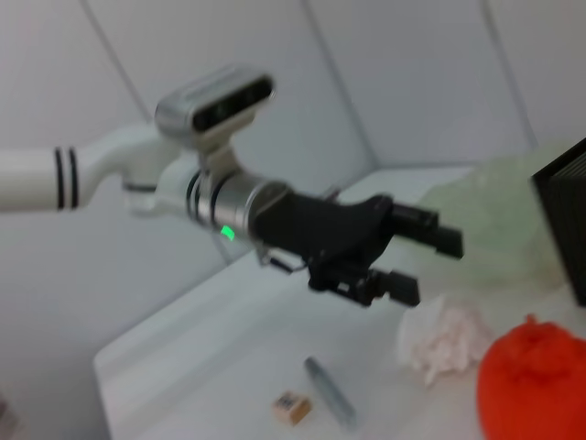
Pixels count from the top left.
(1) What is the direct line distance between point <309, 362> and the paper ball @ <444, 339>?
Solution: 14.5cm
(2) Which one is less deep in the scene, the paper ball @ <444, 339> or point <391, 117>?
Solution: the paper ball @ <444, 339>
(3) Give the 3D distance separating point <391, 117> and point <319, 136>.
Solution: 14.7cm
(4) depth of point <414, 49>
Solution: 80.7cm
